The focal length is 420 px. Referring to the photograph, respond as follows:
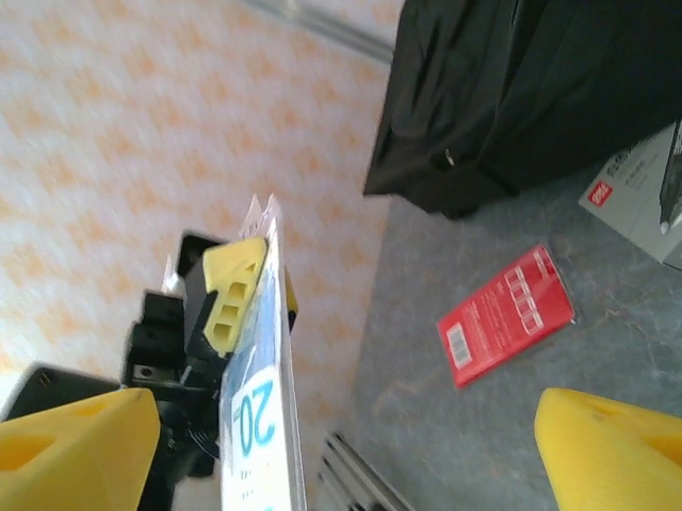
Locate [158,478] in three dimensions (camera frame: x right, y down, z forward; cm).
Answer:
(-12.7, 15.4, 28.0)

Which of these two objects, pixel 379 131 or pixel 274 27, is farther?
pixel 274 27

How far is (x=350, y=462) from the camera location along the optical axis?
64.1 cm

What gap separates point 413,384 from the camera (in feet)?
1.743

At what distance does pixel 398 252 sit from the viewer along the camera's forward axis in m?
0.669

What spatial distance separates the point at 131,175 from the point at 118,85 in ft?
0.473

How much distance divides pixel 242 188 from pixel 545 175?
51.0 cm

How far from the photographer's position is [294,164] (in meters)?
0.752

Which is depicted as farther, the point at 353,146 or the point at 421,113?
the point at 353,146

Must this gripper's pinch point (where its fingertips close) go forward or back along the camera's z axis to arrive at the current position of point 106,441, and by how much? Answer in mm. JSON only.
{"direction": "back", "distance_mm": 18}

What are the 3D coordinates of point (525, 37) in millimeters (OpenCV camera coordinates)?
(108, -128, 246)

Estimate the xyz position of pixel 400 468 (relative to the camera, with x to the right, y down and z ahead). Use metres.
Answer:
(0.068, 0.269, 0.513)

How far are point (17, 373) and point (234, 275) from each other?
57.3 cm

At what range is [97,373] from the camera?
0.625 m

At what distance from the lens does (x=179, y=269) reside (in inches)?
11.54

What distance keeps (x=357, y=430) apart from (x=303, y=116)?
548mm

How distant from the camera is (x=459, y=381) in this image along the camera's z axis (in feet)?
1.446

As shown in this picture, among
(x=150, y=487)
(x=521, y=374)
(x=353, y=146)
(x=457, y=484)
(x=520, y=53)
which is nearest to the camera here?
(x=520, y=53)

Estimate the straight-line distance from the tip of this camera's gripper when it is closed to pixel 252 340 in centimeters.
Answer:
12.7

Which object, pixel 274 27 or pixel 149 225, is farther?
pixel 274 27

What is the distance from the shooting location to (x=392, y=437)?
54.7cm

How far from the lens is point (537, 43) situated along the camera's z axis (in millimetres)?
248

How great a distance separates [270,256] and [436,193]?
0.910ft

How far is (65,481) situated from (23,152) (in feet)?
2.341

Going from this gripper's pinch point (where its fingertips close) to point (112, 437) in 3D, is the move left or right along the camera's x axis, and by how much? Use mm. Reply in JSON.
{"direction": "left", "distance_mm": 44}

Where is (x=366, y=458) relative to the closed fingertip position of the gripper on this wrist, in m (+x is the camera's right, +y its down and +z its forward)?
(0.030, 0.265, 0.509)

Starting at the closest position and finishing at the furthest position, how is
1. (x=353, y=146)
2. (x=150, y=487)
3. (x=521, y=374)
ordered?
1. (x=150, y=487)
2. (x=521, y=374)
3. (x=353, y=146)
